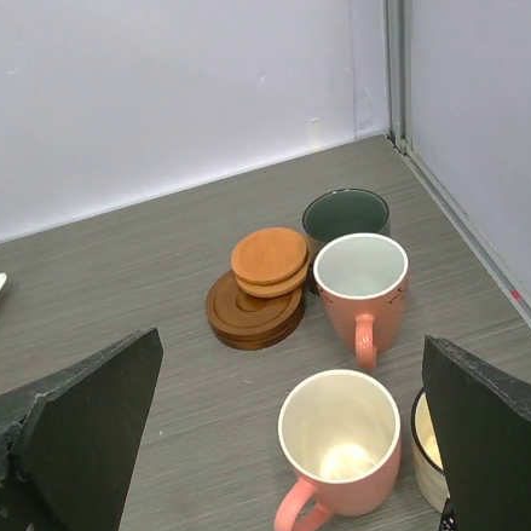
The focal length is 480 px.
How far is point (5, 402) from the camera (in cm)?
8.9
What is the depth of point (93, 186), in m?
0.737
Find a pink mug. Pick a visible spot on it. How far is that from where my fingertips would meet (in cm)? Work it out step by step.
Where the fingertips would meet: pixel (288, 347), depth ≈ 14.9 cm
Pink mug: pixel (339, 420), depth ≈ 37.3 cm
Forward = object depth - fingertip depth = 37.3 - 14.9 = 22.4 cm
Right of the fingertips ≈ 3.6 cm
Down from the fingertips ≈ 8.5 cm
Distance = √(forward² + right² + down²) = √(22.4² + 3.6² + 8.5²) = 24.2 cm
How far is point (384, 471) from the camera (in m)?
0.302
